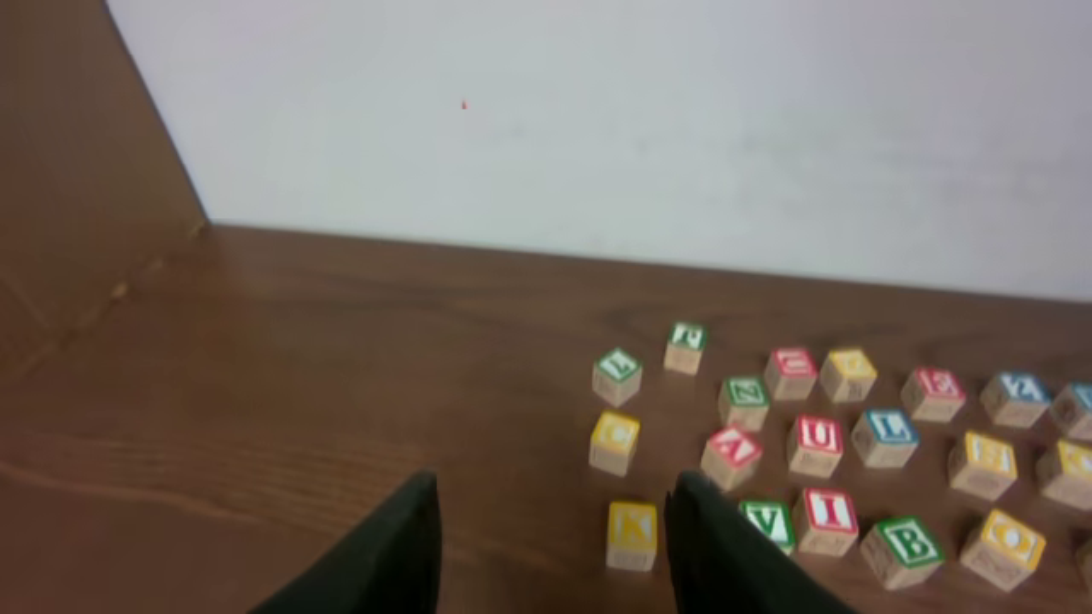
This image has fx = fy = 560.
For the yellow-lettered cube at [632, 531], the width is 3.0 centimeters.
